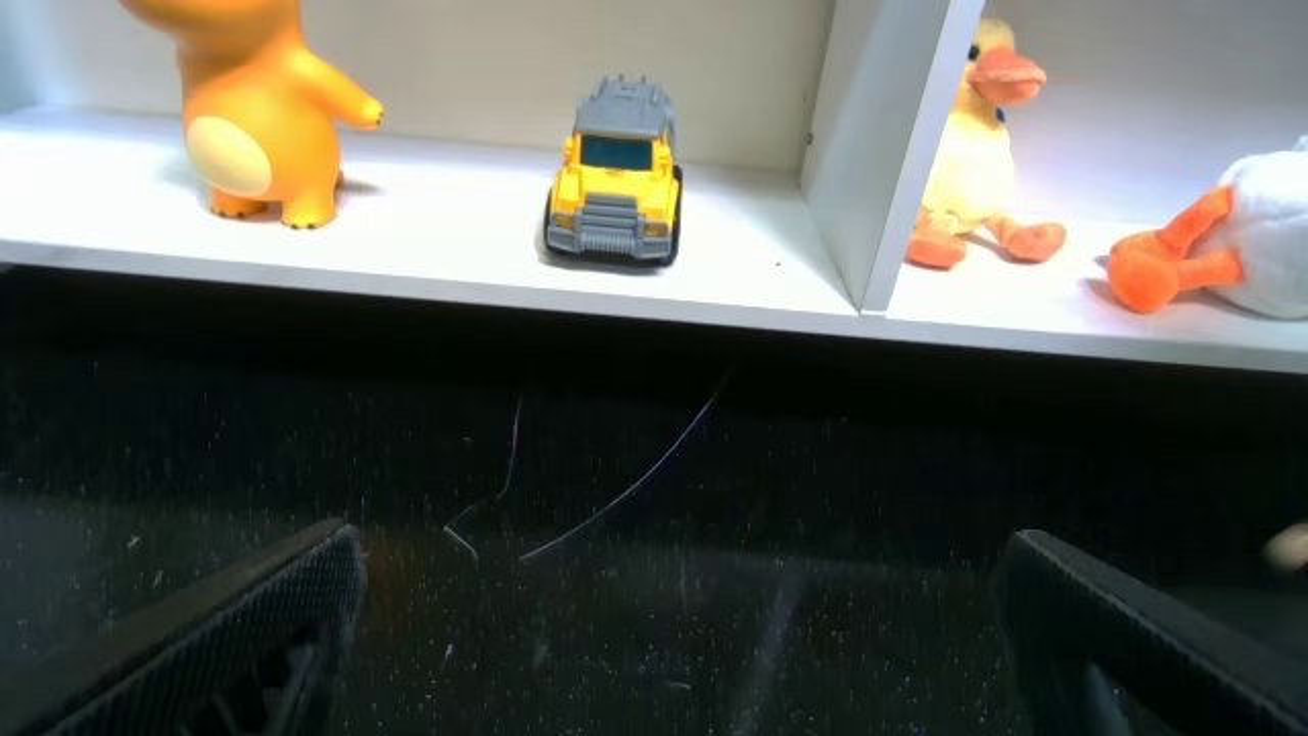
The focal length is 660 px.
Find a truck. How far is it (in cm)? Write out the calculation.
Location: (616, 195)
Edges: (565, 162), (680, 175)
Size in the image = √((680 − 565)² + (175 − 162)²) = 116 px
Actual size ≈ 5.3 cm
Depth = focal length × actual size / size in the image = 660 × 5.3 / 116 = 30.2 cm
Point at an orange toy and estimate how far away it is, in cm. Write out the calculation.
Location: (266, 93)
Edges: (186, 128), (330, 65)
Size in the image = √((330 − 186)² + (128 − 65)²) = 157 px
Actual size ≈ 6.8 cm
Depth = focal length × actual size / size in the image = 660 × 6.8 / 157 = 28.6 cm
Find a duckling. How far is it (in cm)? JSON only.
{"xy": [973, 176], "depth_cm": 33.7}
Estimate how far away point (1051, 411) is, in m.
0.406
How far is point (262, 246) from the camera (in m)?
0.306
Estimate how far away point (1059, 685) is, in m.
0.084
